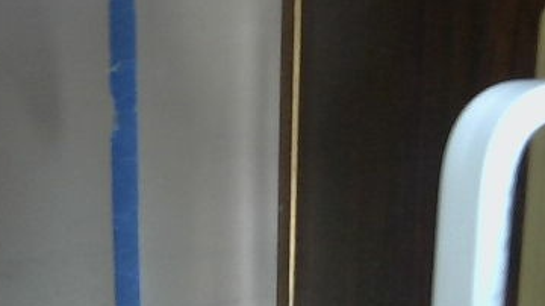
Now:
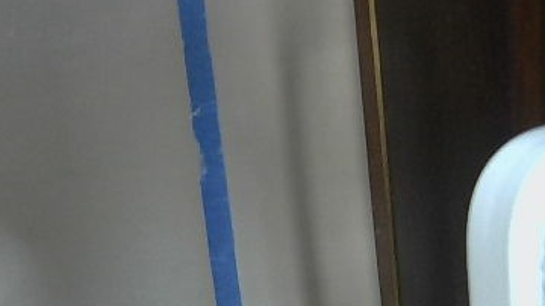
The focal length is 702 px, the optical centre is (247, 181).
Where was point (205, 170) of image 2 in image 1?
[117, 127]
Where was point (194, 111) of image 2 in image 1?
[112, 66]
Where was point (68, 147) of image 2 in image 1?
out of view
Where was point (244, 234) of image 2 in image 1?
[150, 196]
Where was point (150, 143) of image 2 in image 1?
[64, 92]
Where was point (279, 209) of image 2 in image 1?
[187, 176]
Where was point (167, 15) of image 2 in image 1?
out of view
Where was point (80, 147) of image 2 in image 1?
out of view
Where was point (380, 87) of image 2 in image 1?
[298, 67]
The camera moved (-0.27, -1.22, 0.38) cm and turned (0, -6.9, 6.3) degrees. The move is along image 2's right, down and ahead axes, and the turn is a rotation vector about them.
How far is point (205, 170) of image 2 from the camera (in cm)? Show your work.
Same point in image 1: (117, 127)
Lens distortion: small
Without the rotation = (117, 127) rotated by (0, 6.9, -6.3) degrees = (198, 138)
Disparity in y = 138 - 170 = -32 px
Pixels from centre = 138 - 181 = -43 px
Depth = (focal length * move down - pixels from centre * move ahead) / disparity = (702 * (-1.22) - (-43) * 0.38) / (-32) = (-856.44 - (-16.34)) / (-32) = -840.1 / (-32) = 26.3 cm
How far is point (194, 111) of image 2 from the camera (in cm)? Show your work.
Same point in image 1: (112, 66)
Lens distortion: small
Without the rotation = (112, 66) rotated by (0, 6.9, -6.3) degrees = (186, 79)
Disparity in y = 79 - 111 = -32 px
Pixels from centre = 79 - 181 = -102 px
Depth = (focal length * move down - pixels from centre * move ahead) / disparity = (702 * (-1.22) - (-102) * 0.38) / (-32) = (-856.44 - (-38.76)) / (-32) = -817.68 / (-32) = 25.6 cm
